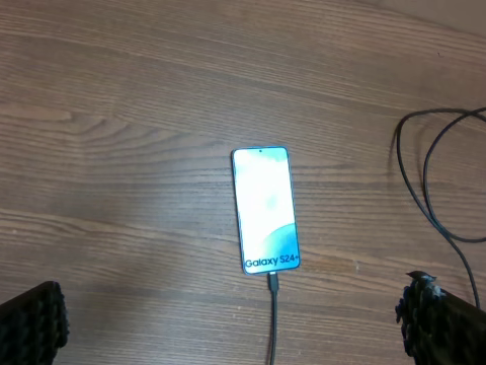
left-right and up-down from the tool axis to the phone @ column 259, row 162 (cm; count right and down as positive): (5, 9)
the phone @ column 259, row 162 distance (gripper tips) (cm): 33
